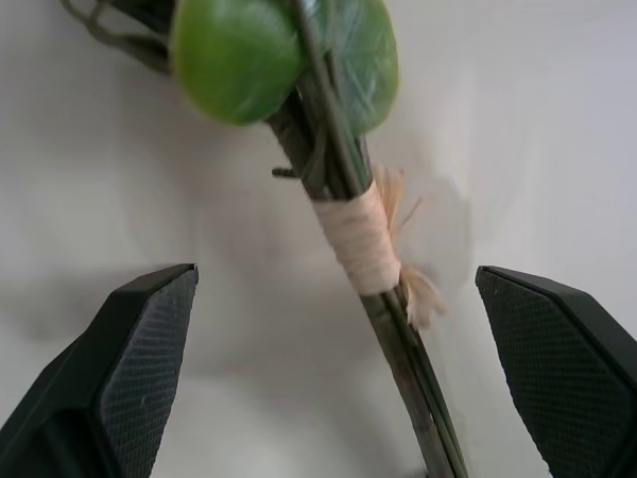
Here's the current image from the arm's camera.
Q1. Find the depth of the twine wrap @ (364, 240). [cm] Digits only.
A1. 8.5

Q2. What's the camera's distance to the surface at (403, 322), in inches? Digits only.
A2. 3.6

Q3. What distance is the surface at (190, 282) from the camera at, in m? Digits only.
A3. 0.096

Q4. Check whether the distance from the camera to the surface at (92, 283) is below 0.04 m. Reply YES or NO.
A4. NO

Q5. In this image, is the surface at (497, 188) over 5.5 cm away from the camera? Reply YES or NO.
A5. YES

